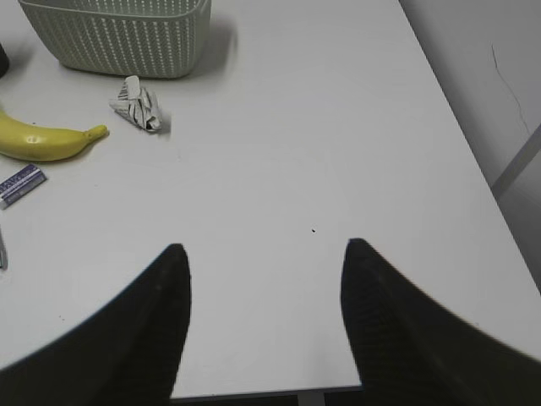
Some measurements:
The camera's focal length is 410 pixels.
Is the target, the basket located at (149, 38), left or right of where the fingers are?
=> Left
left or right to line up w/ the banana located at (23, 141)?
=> Left
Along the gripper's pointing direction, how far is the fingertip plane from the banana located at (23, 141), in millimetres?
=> 288 mm
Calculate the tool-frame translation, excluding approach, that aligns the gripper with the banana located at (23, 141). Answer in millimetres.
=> Left: 228 mm, down: 52 mm
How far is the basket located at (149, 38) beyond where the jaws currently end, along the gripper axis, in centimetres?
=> 37.9 cm
